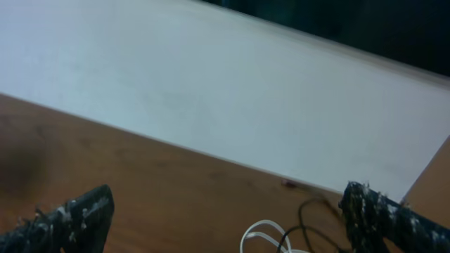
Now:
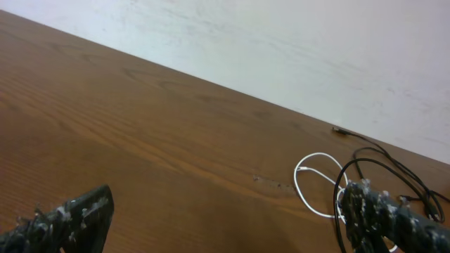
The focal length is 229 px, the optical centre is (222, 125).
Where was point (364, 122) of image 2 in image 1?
[309, 173]
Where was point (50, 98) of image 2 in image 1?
out of view
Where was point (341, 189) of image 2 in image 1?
[285, 251]
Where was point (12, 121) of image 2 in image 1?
out of view
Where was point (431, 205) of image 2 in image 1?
out of view
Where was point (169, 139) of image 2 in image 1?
[121, 221]
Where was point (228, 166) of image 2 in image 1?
[179, 243]
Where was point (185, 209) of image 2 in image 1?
out of view
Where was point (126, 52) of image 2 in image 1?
[82, 116]
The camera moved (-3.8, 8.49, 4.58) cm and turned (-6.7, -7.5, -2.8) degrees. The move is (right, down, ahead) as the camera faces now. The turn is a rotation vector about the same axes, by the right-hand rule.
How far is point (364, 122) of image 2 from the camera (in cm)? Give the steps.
Match in image 1: (309, 173)
Lens distortion: small
Without the rotation = (309, 173) rotated by (6.7, 7.5, 2.8) degrees = (341, 153)
Parallax in y = 153 - 122 = 31 px
Pixels from centre = 153 - 125 = 28 px
Depth = (focal length * move down - pixels from centre * move ahead) / parallax = (229 * 8.49 - 28 * 4.58) / 31 = (1944.21 - 128.24) / 31 = 1815.97 / 31 = 58.6 cm
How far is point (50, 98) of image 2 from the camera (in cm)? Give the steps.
Match in image 1: out of view, so can't triangulate
Estimated depth ≈ 38.3 cm
